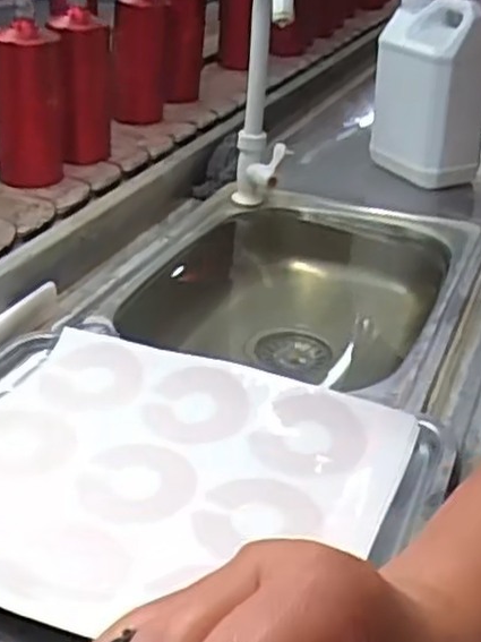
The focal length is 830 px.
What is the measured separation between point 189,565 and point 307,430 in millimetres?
159

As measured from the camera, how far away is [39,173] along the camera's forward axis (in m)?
1.16

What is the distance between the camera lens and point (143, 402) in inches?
26.29

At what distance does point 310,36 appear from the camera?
193.6 cm

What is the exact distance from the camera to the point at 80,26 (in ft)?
3.47

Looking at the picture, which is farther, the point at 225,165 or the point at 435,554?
the point at 225,165

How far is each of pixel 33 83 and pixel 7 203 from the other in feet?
0.56

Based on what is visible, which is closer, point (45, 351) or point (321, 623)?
point (321, 623)

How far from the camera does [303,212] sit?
1.08 meters

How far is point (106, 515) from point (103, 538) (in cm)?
2.6

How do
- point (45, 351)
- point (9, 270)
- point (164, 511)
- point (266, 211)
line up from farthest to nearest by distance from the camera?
1. point (266, 211)
2. point (9, 270)
3. point (45, 351)
4. point (164, 511)

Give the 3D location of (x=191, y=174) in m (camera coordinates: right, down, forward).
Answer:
(-0.068, -0.202, 1.147)

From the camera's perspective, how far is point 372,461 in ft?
1.97

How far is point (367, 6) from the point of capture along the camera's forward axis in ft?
7.30

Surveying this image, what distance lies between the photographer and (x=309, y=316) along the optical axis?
0.92m

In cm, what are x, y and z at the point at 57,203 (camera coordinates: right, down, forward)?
(-21.8, -14.0, 97.8)

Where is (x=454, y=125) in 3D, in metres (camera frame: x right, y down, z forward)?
(0.287, -0.263, 1.137)

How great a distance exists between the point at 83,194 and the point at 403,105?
44.0 centimetres

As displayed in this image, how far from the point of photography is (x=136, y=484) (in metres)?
0.58

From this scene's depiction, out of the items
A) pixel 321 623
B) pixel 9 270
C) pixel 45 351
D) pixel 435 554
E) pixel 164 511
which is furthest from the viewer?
pixel 9 270

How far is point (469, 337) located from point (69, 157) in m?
0.66

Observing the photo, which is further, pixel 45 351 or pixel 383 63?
pixel 383 63

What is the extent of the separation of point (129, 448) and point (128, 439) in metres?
0.01
